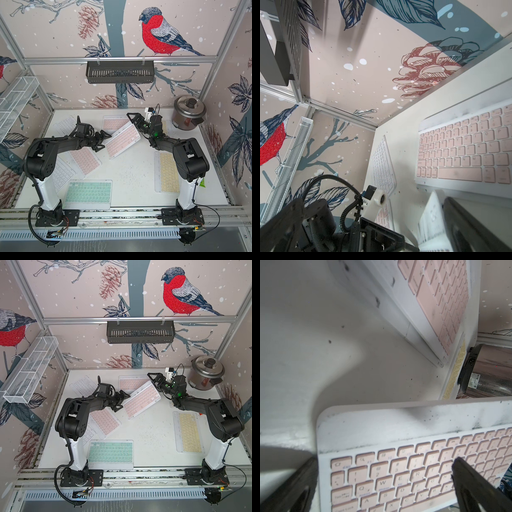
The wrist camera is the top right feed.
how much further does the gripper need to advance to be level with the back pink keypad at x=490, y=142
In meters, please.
0.113
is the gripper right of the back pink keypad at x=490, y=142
no
